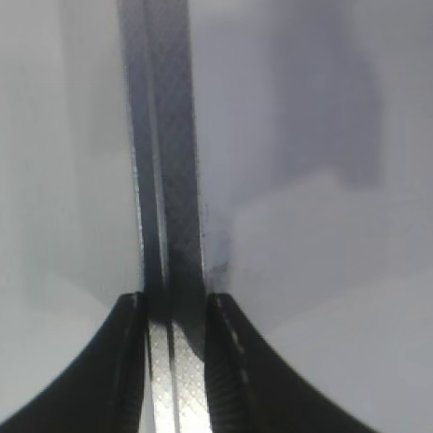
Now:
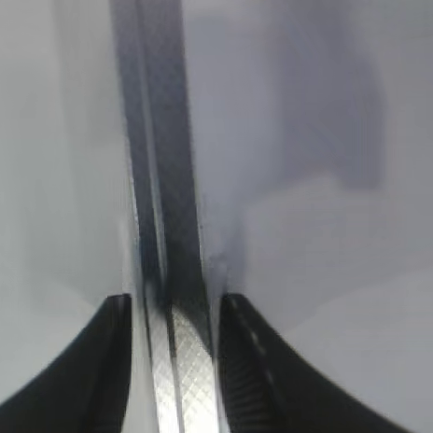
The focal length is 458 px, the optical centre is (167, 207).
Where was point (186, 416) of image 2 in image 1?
[182, 430]
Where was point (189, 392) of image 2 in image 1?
[188, 406]
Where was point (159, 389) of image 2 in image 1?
[157, 402]
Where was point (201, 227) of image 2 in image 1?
[201, 235]
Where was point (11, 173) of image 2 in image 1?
[9, 179]
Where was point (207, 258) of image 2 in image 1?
[208, 267]
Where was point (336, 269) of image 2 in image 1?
[337, 279]
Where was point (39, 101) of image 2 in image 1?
[38, 106]
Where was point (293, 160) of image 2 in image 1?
[295, 168]
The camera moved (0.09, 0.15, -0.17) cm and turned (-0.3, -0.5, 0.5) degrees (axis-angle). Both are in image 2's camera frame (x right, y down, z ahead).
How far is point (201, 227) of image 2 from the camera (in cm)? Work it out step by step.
Same point in image 1: (201, 235)
Lens distortion: small
With the camera's turn undone = (201, 235) rotated by (0.3, 0.5, -0.5) degrees = (205, 232)
Disparity in y = 232 − 227 = 5 px, too small to triangulate
Depth ≈ 12.0 cm
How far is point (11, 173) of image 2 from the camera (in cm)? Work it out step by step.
Same point in image 1: (9, 179)
Lens distortion: small
With the camera's turn undone = (9, 179) rotated by (0.3, 0.5, -0.5) degrees = (13, 178)
Disparity in y = 178 − 173 = 5 px, too small to triangulate
Depth ≈ 11.8 cm
